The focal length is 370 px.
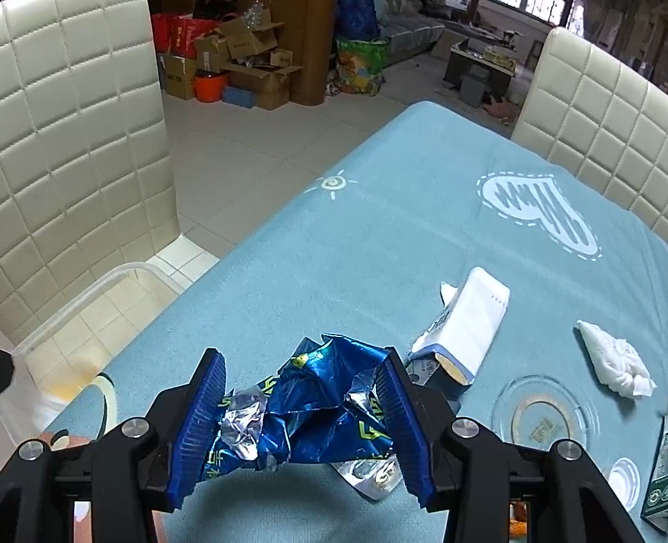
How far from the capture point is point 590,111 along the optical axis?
0.456m

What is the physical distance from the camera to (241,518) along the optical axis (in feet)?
0.461

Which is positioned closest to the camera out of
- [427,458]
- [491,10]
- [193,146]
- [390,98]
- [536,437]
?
[427,458]

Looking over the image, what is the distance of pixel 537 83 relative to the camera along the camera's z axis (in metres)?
0.480

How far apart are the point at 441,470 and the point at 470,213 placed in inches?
11.70

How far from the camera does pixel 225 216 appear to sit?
4.543 ft

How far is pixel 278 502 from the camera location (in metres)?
0.149

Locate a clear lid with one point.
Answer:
(542, 420)

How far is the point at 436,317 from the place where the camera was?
24.0 centimetres

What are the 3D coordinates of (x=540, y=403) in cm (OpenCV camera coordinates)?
(13.9, 8.7, 20.5)

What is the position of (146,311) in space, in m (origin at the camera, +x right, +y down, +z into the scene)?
(-0.245, 0.053, 0.437)

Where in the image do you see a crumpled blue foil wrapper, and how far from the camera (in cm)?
[319, 406], 9.6 cm

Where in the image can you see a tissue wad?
(612, 360)

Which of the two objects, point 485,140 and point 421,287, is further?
point 485,140

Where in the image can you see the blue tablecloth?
[389, 258]

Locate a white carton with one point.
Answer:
[467,323]

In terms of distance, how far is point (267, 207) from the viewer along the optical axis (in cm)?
144.9

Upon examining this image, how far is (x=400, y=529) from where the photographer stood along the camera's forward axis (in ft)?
0.485

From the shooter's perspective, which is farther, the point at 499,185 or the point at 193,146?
the point at 193,146

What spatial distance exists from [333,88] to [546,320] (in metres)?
2.423

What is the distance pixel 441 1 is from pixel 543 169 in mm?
5614

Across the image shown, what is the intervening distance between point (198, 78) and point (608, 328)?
92.81 inches
